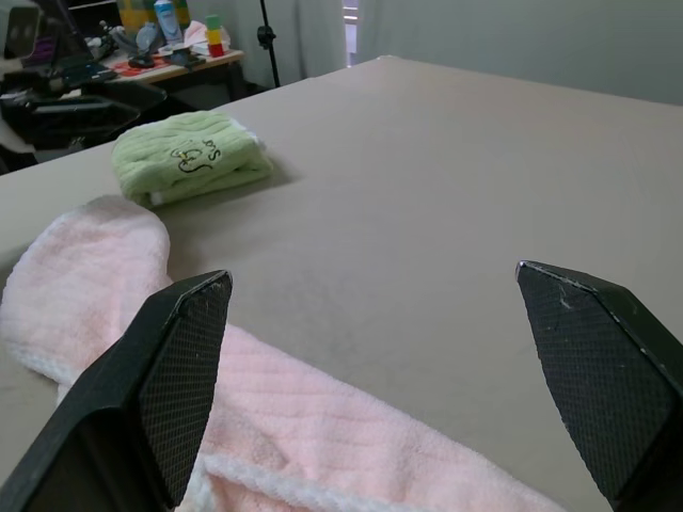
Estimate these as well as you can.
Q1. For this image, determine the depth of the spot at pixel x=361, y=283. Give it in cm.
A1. 31.5 centimetres.

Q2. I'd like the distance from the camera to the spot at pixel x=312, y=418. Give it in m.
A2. 0.217 metres.

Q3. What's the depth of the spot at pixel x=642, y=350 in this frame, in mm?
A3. 63 millimetres.

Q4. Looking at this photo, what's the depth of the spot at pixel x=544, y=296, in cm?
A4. 9.0 centimetres.

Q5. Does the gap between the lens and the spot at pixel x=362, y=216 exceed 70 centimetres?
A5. No.

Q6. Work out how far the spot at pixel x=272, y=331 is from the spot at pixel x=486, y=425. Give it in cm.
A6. 14.1 centimetres.

